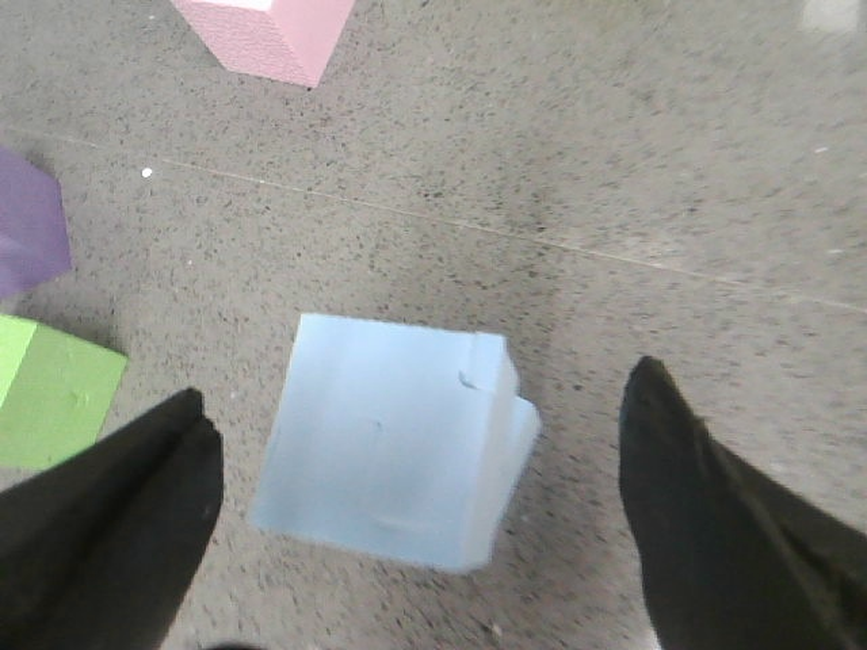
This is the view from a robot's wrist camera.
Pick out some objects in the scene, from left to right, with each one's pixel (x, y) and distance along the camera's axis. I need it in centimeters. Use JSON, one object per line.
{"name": "purple block", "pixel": [34, 241], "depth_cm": 34.0}
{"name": "green block", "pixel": [57, 389], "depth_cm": 29.5}
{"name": "pink block", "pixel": [293, 41], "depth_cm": 33.6}
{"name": "light blue block", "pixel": [412, 444], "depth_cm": 17.2}

